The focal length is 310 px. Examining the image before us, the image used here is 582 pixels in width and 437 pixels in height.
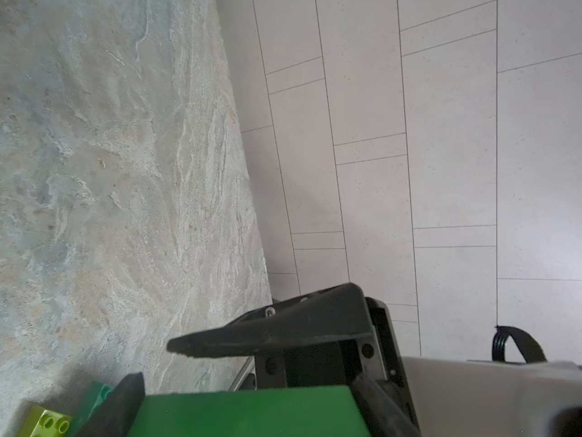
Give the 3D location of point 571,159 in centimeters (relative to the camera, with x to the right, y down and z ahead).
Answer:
(43.9, -8.9, 55.2)

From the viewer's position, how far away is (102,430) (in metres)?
0.07

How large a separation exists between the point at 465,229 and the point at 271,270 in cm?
42.2

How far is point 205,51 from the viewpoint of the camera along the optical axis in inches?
19.87

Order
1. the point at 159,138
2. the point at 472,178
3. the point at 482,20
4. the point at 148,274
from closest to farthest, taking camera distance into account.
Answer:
the point at 148,274, the point at 159,138, the point at 482,20, the point at 472,178

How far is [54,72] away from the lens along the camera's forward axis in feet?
0.89

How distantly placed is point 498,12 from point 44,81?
0.63 m

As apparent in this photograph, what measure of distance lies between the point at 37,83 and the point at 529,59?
0.67 metres

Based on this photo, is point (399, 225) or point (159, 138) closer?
point (159, 138)

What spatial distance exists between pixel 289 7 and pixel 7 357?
2.121ft

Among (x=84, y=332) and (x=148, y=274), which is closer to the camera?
(x=84, y=332)

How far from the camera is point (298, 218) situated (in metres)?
0.72

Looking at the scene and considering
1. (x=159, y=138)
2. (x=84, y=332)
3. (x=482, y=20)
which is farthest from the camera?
(x=482, y=20)

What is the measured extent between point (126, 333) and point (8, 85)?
0.866 ft

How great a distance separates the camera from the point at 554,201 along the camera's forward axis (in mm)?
579

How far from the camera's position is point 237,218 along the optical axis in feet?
1.91

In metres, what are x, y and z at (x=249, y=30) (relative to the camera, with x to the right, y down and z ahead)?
(-0.088, -0.361, 0.611)

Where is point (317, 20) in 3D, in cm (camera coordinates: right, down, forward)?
(4.6, -34.9, 57.6)

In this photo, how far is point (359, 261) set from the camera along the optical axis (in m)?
0.71

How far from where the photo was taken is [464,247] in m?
0.64

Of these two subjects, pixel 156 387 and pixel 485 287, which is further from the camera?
pixel 485 287

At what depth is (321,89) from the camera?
0.61 meters

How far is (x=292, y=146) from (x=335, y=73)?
0.514 ft
